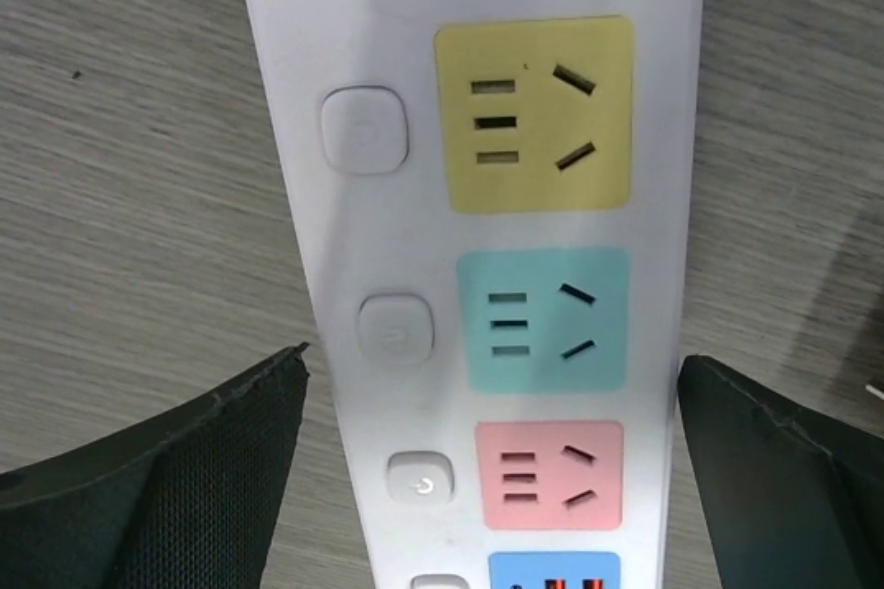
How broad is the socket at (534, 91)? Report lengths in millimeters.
33 mm.
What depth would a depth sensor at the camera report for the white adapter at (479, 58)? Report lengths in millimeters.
110 mm.
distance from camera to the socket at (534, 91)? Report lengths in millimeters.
112 mm.
